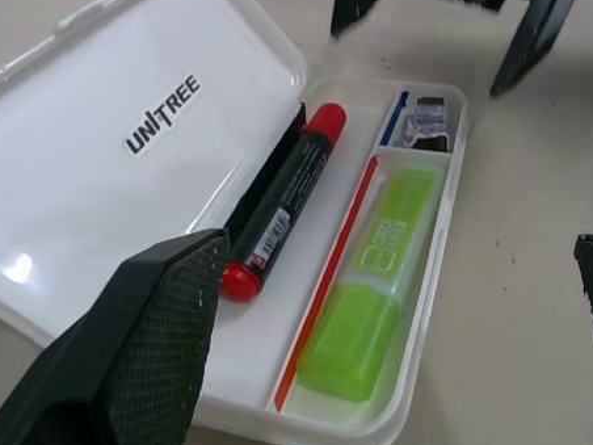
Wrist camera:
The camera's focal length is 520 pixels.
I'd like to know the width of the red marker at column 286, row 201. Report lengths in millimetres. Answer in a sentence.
The width of the red marker at column 286, row 201 is 17 millimetres.
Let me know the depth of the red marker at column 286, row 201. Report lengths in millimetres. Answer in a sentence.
The red marker at column 286, row 201 sits 222 millimetres from the camera.
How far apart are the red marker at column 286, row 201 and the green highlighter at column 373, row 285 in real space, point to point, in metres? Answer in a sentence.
A string stretched from the red marker at column 286, row 201 to the green highlighter at column 373, row 285 would measure 0.056 metres.
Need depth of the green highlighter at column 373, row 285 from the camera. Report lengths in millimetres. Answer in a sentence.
Looking through the camera, the green highlighter at column 373, row 285 is about 194 millimetres away.
